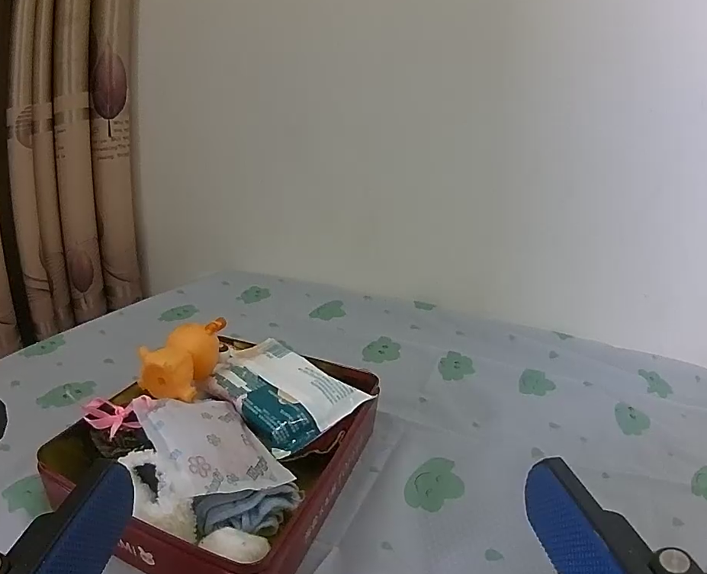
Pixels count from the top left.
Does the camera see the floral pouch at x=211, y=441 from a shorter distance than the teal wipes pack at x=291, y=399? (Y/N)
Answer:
Y
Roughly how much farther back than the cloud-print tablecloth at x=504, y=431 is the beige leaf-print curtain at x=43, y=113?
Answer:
Roughly 26.7 cm farther from the camera.
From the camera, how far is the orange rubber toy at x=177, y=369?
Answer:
It's about 32.7 cm away.
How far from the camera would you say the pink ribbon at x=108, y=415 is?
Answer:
About 28.8 cm from the camera.
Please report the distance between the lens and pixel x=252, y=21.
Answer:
It's 69.5 cm away.
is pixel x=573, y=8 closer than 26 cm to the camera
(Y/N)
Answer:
N
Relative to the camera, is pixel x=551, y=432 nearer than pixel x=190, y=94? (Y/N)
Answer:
Y
